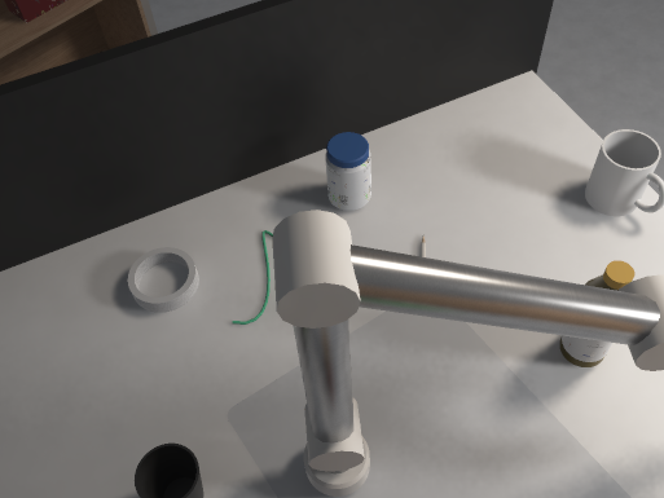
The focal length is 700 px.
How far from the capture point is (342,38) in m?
0.993

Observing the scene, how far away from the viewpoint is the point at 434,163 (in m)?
1.112

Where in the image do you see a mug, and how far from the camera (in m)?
(621, 183), 0.978 m

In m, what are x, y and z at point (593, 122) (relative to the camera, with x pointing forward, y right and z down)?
(2.303, 0.848, -0.411)

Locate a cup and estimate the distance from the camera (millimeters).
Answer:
(170, 480), 820 millimeters

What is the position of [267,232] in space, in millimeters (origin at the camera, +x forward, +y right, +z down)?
(1041, -96, -25)

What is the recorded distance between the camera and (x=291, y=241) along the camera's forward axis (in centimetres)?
49.0

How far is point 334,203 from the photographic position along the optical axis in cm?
105.8

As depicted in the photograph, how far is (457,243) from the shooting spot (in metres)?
1.017

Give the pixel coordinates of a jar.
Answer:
[348, 171]

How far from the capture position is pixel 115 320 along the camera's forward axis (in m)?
0.967

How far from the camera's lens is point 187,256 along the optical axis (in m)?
0.996

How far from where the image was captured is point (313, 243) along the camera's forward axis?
484mm

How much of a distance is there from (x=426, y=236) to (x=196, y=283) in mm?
337
